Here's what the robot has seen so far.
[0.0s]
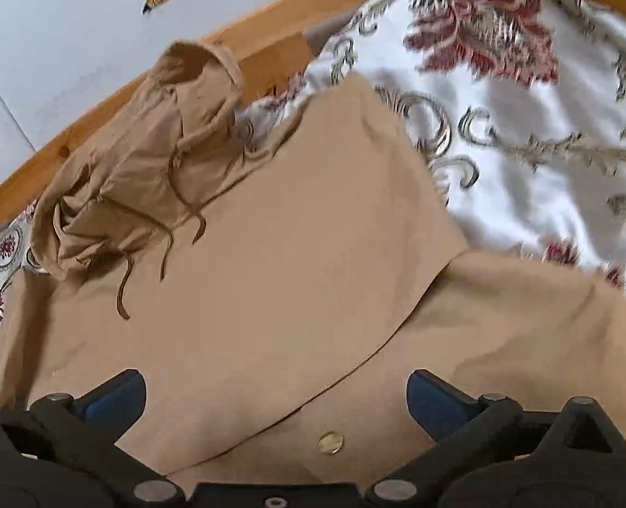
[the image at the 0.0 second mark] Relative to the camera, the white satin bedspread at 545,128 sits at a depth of 252 millimeters.
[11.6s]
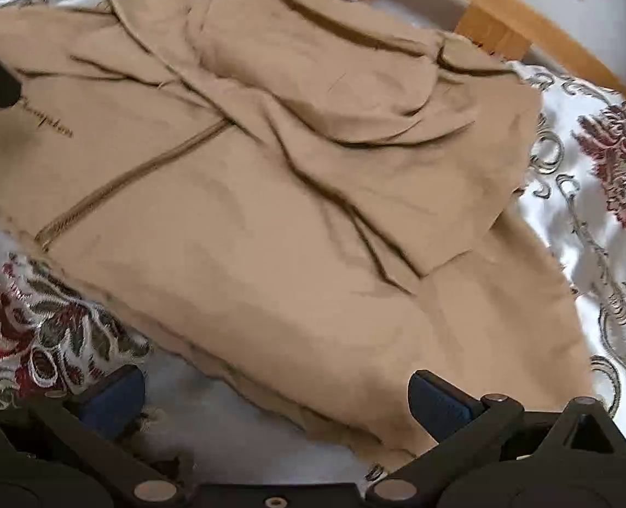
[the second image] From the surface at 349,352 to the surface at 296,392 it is 47 millimeters.
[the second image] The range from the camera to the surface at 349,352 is 195 millimeters.
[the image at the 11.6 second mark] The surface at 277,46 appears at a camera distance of 343 millimeters.
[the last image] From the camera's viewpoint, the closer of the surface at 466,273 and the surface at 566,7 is the surface at 466,273.
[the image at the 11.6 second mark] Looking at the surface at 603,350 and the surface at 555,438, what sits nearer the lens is the surface at 555,438.
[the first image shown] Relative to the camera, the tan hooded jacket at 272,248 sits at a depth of 339 millimeters.
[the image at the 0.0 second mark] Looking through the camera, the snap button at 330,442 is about 200 millimeters away.
